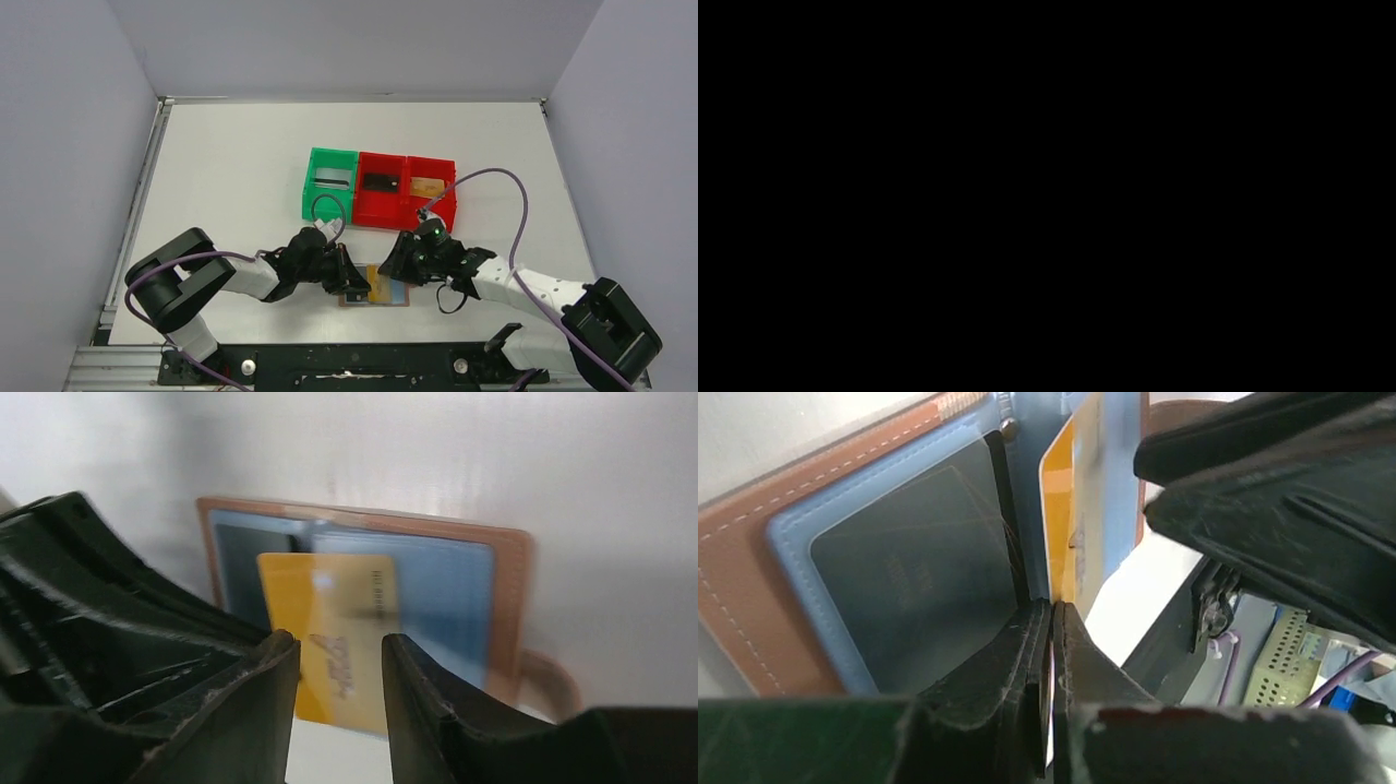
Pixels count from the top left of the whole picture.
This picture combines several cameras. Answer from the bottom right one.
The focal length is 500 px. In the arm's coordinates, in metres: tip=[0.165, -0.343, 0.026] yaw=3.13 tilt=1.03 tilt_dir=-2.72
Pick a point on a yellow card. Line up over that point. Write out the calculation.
Yellow card: at (1058, 507)
Spot straight below the gripper: (1027, 595)
Error right in the picture ≈ 0.007 m
Error up in the picture ≈ 0.030 m
Picture right, in the arm's axes = (cos(yaw), sin(yaw)) = (cos(3.13), sin(3.13)) = (-1.000, 0.012)
Picture up, in the arm's axes = (-sin(yaw), cos(yaw)) = (-0.012, -1.000)
Move = error right * picture right + error up * picture up = 0.007 * (-1.000, 0.012) + 0.030 * (-0.012, -1.000) = (-0.007, -0.030) m
Target = tip + move = (0.165, -0.343) + (-0.007, -0.030) = (0.158, -0.373) m
Distance to move = sqrt((-0.007)^2 + (-0.030)^2) = 0.031 m
Lined up to begin with (within 0.02 m)? 0.031 >= 0.02, so no
